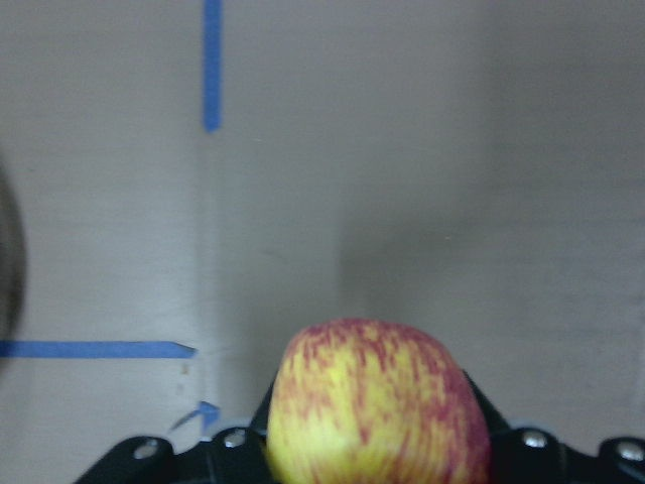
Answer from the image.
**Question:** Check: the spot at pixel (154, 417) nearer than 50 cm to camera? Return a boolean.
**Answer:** true

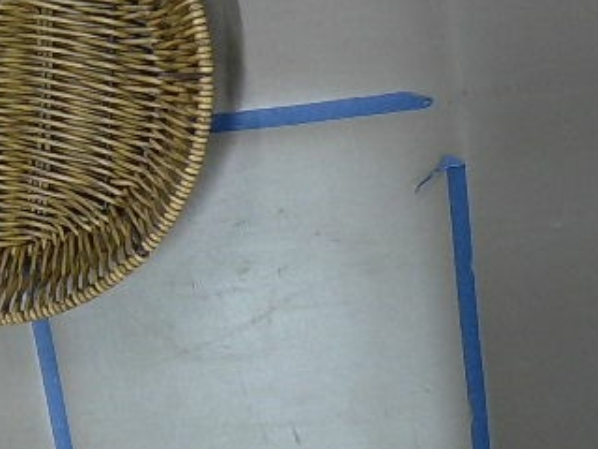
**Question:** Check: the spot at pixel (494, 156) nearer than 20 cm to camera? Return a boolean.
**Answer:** false

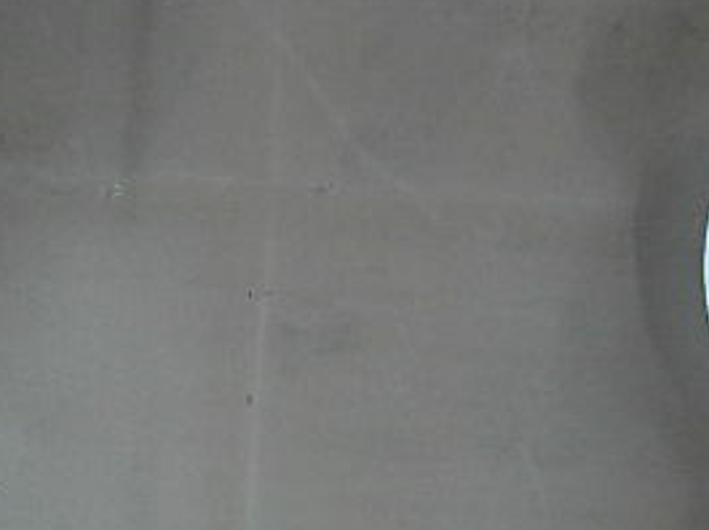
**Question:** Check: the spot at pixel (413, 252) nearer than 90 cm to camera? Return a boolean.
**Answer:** true

